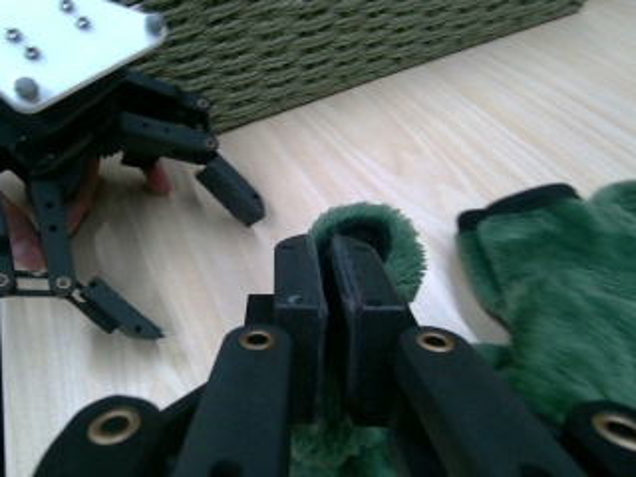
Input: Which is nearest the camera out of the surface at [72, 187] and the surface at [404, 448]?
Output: the surface at [404, 448]
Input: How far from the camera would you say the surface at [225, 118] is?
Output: ~29.0 centimetres
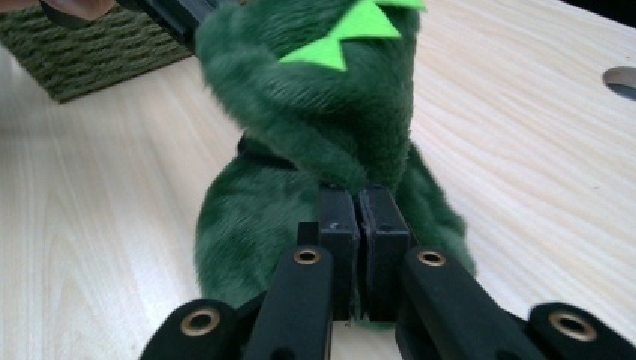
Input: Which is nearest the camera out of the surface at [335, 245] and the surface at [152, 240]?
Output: the surface at [335, 245]
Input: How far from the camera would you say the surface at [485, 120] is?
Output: ~26.2 centimetres
